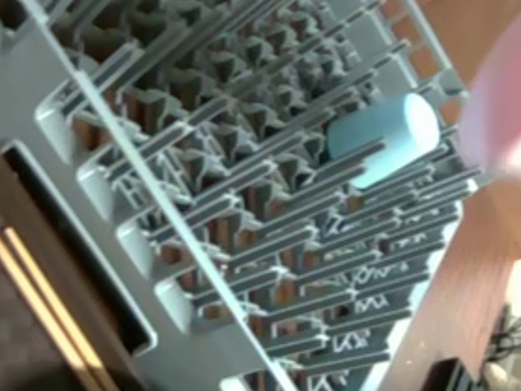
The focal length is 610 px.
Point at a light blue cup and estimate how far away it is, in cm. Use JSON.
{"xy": [400, 118], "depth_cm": 54.0}
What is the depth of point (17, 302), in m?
0.352
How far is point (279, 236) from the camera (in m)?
0.432
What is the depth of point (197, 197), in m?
0.451
